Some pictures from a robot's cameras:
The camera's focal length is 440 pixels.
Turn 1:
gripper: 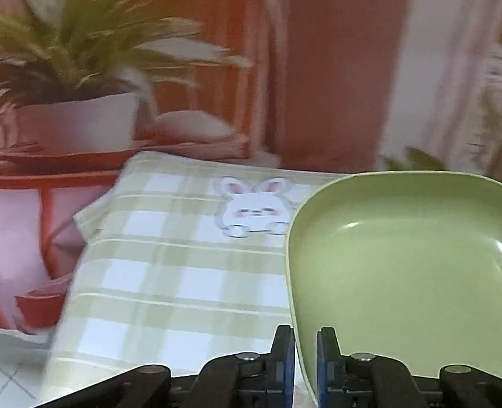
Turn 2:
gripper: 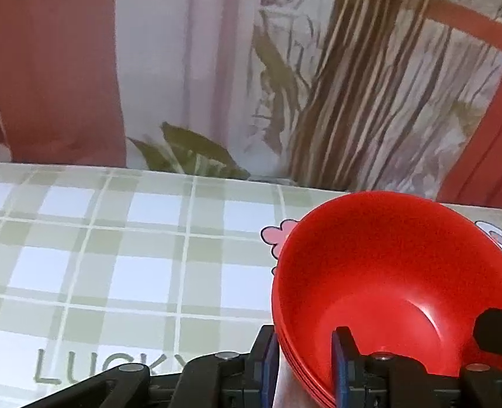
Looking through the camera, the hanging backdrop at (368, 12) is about 24.2 cm away.
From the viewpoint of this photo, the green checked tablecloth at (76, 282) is 22.6 cm away.
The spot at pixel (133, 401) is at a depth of 7.9 cm.
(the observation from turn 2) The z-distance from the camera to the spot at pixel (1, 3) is 22.4 cm.
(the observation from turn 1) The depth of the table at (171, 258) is 34.5 cm.
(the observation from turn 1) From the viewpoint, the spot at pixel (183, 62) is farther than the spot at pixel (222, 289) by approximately 5.0 cm.
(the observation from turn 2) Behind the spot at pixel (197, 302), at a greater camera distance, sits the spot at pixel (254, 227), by 4.8 cm.
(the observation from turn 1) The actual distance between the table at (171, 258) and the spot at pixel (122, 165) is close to 18.2 cm.
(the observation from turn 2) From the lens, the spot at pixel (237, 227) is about 27.4 cm away.
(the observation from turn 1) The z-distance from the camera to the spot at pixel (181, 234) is 36.5 cm.
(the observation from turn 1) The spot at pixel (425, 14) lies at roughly 31.7 cm from the camera.
